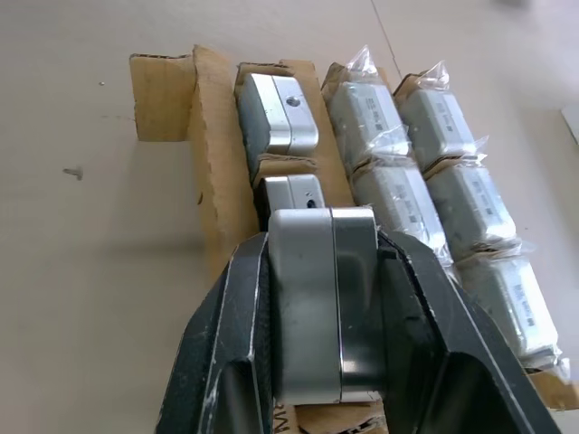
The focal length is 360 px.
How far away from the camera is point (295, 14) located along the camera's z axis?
0.259 m

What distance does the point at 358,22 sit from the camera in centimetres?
27.6

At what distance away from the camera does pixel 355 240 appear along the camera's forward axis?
7.8 centimetres

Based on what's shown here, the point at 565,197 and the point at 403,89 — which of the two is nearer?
the point at 403,89

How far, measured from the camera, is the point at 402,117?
192mm

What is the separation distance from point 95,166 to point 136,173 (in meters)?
0.018

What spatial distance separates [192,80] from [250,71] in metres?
0.026

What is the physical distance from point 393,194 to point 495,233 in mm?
50

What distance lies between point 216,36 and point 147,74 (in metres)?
0.099

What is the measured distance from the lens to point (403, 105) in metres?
0.193

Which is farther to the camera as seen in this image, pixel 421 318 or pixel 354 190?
pixel 354 190

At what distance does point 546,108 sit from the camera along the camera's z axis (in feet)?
0.982

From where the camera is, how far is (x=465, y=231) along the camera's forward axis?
0.519 ft

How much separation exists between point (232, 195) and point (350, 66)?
0.089 metres

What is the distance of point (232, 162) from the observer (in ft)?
0.487

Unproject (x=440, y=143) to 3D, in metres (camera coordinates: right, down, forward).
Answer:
(0.075, -0.035, 0.173)

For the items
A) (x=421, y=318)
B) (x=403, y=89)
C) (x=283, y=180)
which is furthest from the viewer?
(x=403, y=89)

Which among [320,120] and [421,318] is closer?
[421,318]

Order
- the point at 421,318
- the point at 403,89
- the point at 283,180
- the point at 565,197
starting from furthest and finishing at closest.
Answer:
the point at 565,197 > the point at 403,89 > the point at 283,180 > the point at 421,318

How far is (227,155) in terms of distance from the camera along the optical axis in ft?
0.488

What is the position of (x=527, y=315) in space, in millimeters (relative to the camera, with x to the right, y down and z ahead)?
(99, 41, 145)

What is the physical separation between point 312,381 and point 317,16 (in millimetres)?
265

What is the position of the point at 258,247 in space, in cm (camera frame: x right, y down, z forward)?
(-0.6, 0.7, 8.2)
